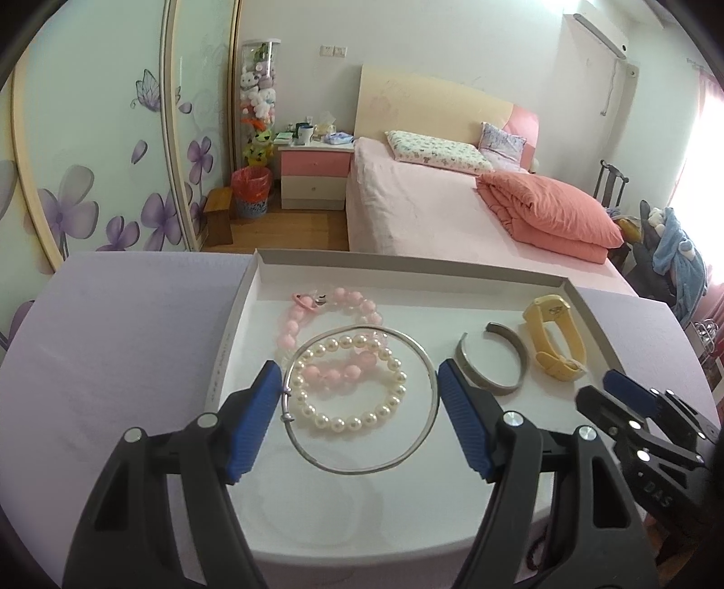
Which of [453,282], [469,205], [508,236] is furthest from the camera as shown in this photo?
[469,205]

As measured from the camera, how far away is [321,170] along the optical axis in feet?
5.308

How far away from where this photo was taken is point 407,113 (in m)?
1.619

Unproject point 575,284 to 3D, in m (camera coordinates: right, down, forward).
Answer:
(0.875, -0.047, 0.883)

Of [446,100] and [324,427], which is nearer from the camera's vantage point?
[324,427]

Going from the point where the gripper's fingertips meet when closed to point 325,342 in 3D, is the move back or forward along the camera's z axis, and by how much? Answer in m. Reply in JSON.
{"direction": "forward", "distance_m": 0.052}

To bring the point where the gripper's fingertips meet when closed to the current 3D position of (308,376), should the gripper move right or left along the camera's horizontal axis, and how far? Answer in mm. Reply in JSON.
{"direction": "left", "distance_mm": 32}

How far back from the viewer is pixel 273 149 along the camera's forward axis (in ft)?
5.226

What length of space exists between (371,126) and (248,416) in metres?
2.007

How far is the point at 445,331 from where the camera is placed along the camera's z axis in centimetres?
21.9

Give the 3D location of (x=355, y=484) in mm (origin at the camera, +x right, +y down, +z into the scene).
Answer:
(-3, 105, 129)

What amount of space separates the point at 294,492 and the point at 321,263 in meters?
0.171

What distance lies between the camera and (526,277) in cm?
25.2

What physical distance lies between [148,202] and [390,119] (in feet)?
5.192

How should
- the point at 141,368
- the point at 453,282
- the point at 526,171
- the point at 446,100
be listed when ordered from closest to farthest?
the point at 141,368 → the point at 453,282 → the point at 446,100 → the point at 526,171

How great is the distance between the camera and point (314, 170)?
1616 millimetres

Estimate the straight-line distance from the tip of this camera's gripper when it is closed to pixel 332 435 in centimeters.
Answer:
5.3

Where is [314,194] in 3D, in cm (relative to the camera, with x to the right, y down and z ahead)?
(-30.2, -66.4, 172.8)

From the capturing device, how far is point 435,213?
1060 millimetres

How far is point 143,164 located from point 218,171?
2.714 feet

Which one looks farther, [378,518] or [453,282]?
[453,282]

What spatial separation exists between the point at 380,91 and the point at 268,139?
821 millimetres

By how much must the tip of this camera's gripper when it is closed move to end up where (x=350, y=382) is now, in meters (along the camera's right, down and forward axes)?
(-0.007, 0.021, 0.044)

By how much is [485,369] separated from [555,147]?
108.50 inches

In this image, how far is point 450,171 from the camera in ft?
4.854

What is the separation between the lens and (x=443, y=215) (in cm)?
105.5

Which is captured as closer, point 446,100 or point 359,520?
point 359,520
